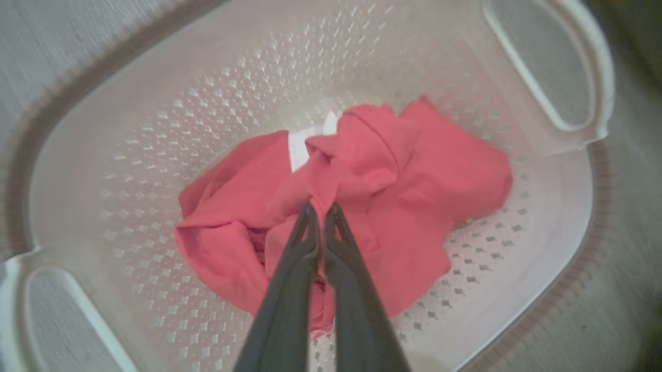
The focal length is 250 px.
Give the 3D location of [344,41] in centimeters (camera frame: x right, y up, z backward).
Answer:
(1.3, 10.9, -19.8)

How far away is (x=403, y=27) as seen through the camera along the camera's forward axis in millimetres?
187

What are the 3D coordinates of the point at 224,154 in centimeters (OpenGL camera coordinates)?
(-9.7, 2.2, -23.3)

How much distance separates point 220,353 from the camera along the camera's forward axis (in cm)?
18.7

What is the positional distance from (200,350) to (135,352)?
48mm

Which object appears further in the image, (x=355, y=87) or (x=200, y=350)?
(x=355, y=87)

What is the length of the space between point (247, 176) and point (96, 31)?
0.279 m

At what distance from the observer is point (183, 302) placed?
0.188 metres

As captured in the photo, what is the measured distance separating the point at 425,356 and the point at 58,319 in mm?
372

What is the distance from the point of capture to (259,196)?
207mm

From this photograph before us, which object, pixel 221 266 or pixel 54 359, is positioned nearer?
pixel 221 266

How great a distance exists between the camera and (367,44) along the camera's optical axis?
20.2 centimetres

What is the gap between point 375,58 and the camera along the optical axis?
213 mm

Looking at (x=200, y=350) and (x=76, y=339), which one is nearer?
(x=200, y=350)

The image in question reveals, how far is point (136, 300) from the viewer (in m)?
0.159

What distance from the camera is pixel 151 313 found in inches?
6.48

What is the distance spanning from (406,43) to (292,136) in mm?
125

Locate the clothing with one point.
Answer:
[439, 175]
